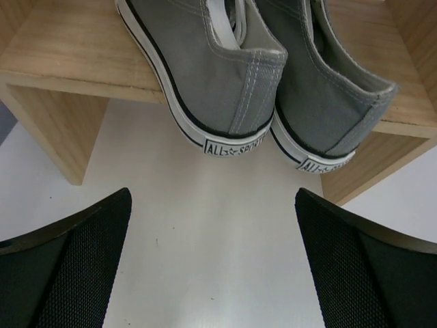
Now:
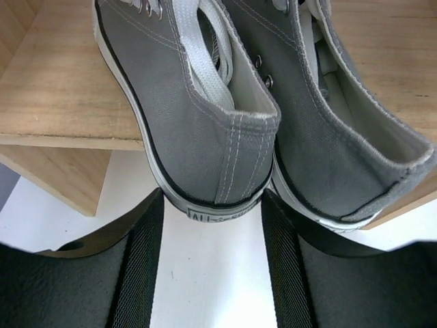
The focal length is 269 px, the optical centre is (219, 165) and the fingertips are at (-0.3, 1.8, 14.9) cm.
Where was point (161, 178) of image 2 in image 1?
[182, 116]
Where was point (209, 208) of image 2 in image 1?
[224, 138]
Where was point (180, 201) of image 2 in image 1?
[199, 134]
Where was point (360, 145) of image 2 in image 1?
[345, 84]
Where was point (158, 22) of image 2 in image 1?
out of view
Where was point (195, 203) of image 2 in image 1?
[212, 133]
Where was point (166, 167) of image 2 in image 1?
[188, 105]
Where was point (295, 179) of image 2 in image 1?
[291, 121]
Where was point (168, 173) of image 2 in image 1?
[190, 110]
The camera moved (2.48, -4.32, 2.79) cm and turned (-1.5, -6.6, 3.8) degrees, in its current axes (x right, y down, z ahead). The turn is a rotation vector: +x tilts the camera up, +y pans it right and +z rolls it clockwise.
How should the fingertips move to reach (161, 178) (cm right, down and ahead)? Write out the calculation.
In image 1: (182, 116)
Lens distortion: small
With the camera's turn undone = (182, 116) rotated by (1.5, 6.6, -3.8) degrees = (210, 111)
Parallax in y = 111 - 178 = -67 px
Pixels from centre = 111 - 165 = -54 px
Depth = (focal length × move down - pixels from centre × move ahead) / parallax = (269 × (-4.32) - (-54) × 2.79) / (-67) = (-1162.08 - (-150.66)) / (-67) = -1011.42 / (-67) = 15.1 cm
Right of the camera = (x - centre x) × depth / focal length = (161 - 219) × 15.1 / 269 = -3.3 cm
Down from the camera = (y - centre y) × depth / focal length = (178 - 165) × 15.1 / 269 = 0.7 cm
Offset = (right, down, depth) - fingertips = (-3.3, 0.7, 15.1) - (-0.3, 1.8, 14.9) = (-3.0, -1.1, 0.2) cm
Between the fingers? maybe
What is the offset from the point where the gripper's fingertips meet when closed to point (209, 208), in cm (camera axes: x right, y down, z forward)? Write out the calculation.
In image 1: (224, 138)
Lens distortion: small
With the camera's turn undone = (224, 138) rotated by (1.5, 6.6, -3.8) degrees = (253, 129)
Parallax in y = 129 - 208 = -79 px
Pixels from centre = 129 - 165 = -36 px
Depth = (focal length × move down - pixels from centre × move ahead) / parallax = (269 × (-4.32) - (-36) × 2.79) / (-79) = (-1162.08 - (-100.44)) / (-79) = -1061.64 / (-79) = 13.4 cm
Right of the camera = (x - centre x) × depth / focal length = (209 - 219) × 13.4 / 269 = -0.5 cm
Down from the camera = (y - centre y) × depth / focal length = (208 - 165) × 13.4 / 269 = 2.1 cm
Offset = (right, down, depth) - fingertips = (-0.5, 2.1, 13.4) - (-0.3, 1.8, 14.9) = (-0.2, 0.3, -1.5) cm
Between the fingers? yes
